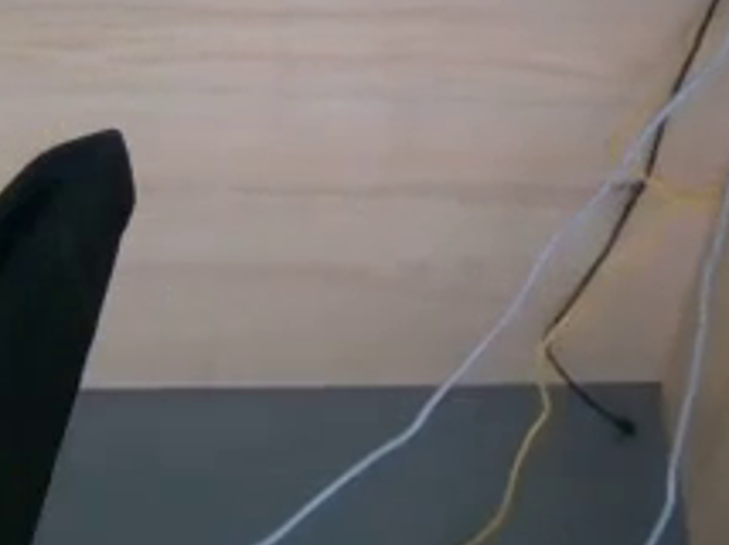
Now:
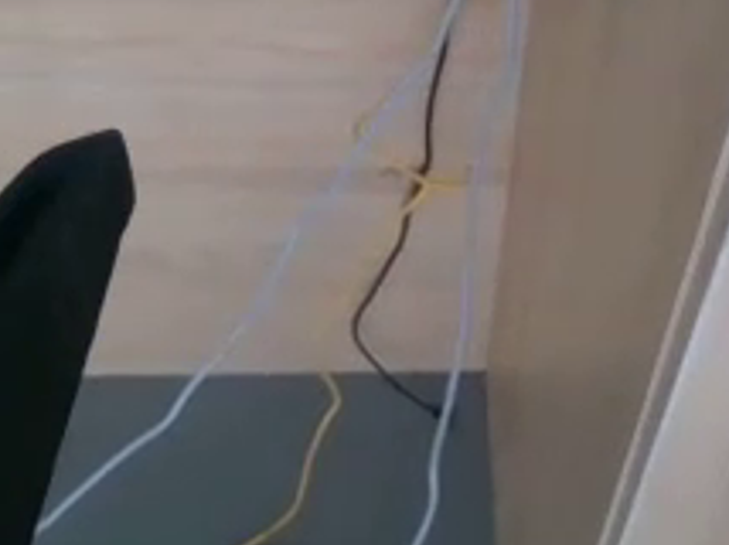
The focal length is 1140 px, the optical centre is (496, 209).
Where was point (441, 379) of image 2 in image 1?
[619, 392]
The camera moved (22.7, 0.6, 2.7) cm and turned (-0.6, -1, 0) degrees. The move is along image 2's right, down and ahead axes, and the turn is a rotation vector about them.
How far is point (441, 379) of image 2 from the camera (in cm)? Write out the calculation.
Match in image 1: (619, 392)
Lens distortion: small
With the camera's turn undone = (619, 392) rotated by (0.6, 1, 0) degrees = (639, 380)
Disparity in x = 639 - 441 = 198 px
Pixels from centre = 639 - 496 = 143 px
Depth = (focal length × move right - pixels from centre × move ahead) / disparity = (1140 × 22.7 - 143 × 2.7) / 198 = (25878 - 386.1) / 198 = 25491.9 / 198 = 128.7 cm
